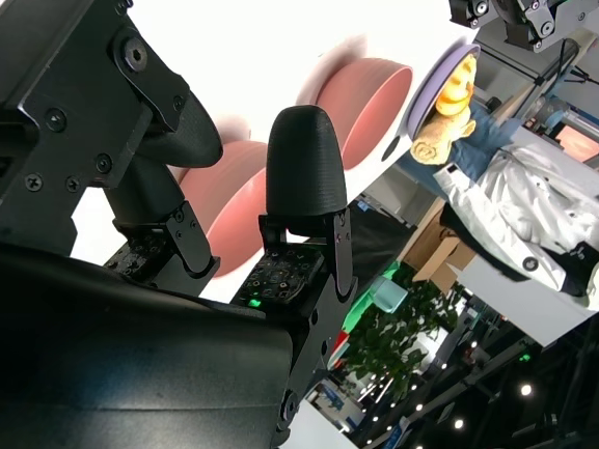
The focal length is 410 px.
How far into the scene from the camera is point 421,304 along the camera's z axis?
363.5 centimetres

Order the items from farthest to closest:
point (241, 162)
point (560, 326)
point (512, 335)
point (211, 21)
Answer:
1. point (512, 335)
2. point (560, 326)
3. point (241, 162)
4. point (211, 21)

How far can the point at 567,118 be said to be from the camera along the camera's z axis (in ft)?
8.010

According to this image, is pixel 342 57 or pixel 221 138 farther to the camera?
pixel 342 57

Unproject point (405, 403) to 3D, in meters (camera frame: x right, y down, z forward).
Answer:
(1.152, 1.955, 4.383)

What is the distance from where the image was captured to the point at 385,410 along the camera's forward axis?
4.410 m

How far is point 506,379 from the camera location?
163.28 inches

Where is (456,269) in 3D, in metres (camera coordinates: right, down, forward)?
(0.889, 0.253, 2.305)

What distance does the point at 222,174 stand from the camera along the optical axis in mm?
309

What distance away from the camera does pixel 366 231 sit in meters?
1.174

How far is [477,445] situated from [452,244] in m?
2.761

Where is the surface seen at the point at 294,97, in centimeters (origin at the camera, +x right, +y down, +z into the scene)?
(-0.5, -12.1, 39.5)

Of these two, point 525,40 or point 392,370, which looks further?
point 392,370

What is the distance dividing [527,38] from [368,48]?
0.702 ft

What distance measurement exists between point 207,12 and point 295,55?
118 mm

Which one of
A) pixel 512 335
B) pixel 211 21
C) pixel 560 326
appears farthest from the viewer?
pixel 512 335

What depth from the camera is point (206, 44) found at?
0.837 ft

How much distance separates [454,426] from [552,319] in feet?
7.822

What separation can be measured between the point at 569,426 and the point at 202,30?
3.869m

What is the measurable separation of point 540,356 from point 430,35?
433.6 cm

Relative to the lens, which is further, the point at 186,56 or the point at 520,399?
the point at 520,399

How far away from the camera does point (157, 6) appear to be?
21.1 centimetres

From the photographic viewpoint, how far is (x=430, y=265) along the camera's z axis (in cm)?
214.0
